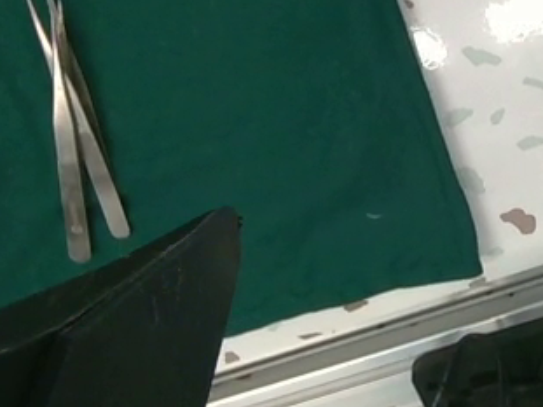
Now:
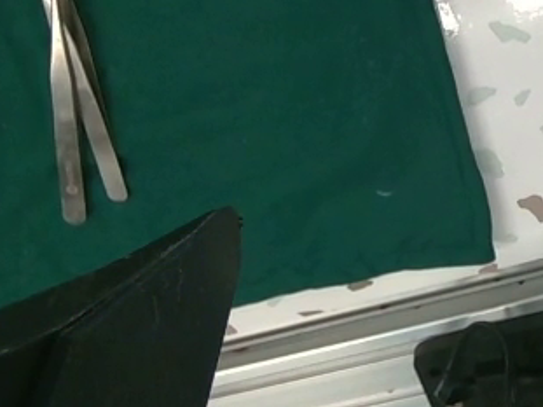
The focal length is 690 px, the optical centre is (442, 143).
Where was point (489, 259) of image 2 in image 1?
[477, 273]
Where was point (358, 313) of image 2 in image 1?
[356, 334]
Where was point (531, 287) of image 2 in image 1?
[520, 298]
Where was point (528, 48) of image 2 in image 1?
[499, 70]
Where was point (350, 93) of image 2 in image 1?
[335, 122]
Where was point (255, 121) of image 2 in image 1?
[248, 153]
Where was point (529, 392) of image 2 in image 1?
[525, 400]
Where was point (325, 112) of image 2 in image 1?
[313, 141]
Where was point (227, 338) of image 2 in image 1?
[231, 365]
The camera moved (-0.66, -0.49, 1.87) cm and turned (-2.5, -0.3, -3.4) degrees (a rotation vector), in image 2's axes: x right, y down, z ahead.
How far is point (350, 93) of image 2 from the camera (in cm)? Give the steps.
Match in image 1: (335, 122)
Lens distortion: small
With the camera's turn undone = (335, 122) rotated by (2.5, 0.3, 3.4) degrees = (341, 86)
Disparity in x = 341 - 350 = -9 px, too small to triangulate
Estimated depth ≈ 30.4 cm
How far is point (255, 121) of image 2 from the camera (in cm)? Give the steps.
Match in image 1: (248, 153)
Lens distortion: small
With the camera's turn undone = (248, 153) rotated by (2.5, 0.3, 3.4) degrees = (252, 112)
Disparity in y = 112 - 121 = -9 px, too small to triangulate
Estimated depth ≈ 31.1 cm
